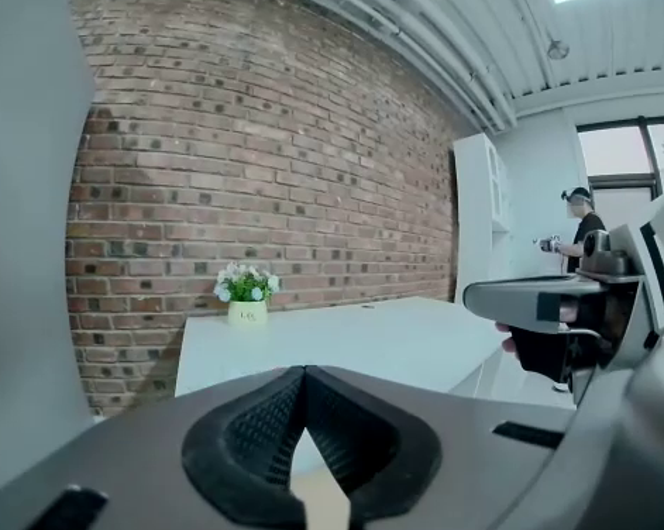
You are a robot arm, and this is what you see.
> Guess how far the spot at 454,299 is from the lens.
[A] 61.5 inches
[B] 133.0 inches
[A]
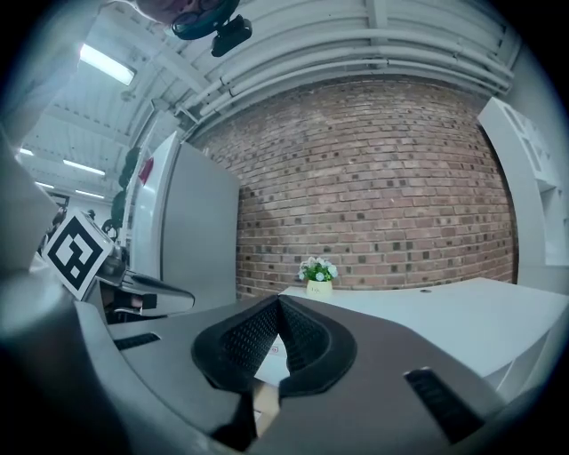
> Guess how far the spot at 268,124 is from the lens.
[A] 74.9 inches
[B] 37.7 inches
[B]
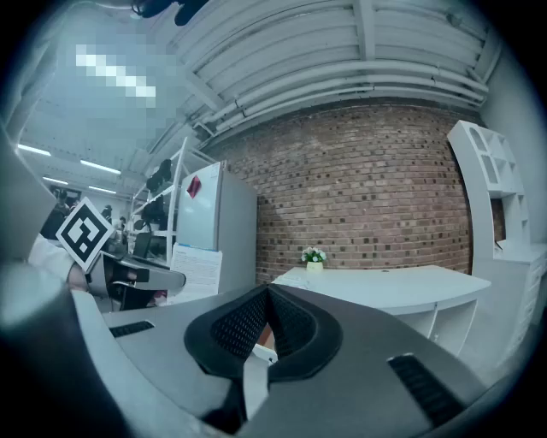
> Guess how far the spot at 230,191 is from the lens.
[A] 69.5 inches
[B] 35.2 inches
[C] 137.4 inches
[B]
